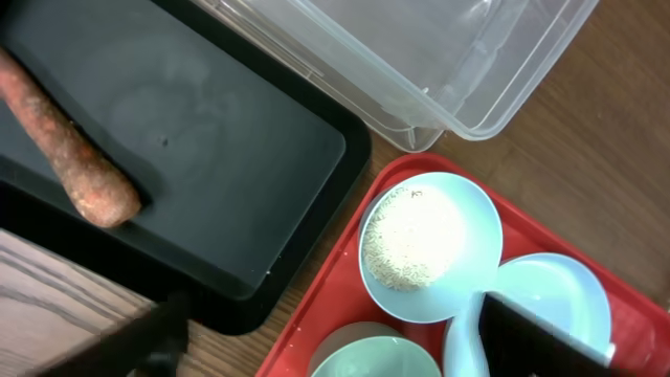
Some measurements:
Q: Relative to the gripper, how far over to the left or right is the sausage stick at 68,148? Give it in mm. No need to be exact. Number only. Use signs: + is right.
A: -177
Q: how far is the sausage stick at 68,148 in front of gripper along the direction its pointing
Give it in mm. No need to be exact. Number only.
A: 142
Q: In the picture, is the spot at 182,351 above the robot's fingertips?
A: no
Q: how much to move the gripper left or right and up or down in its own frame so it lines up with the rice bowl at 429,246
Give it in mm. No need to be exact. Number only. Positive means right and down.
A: [84, 107]
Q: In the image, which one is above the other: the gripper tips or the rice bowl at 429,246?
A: the rice bowl at 429,246
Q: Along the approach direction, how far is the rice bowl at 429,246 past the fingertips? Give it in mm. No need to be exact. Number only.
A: 180
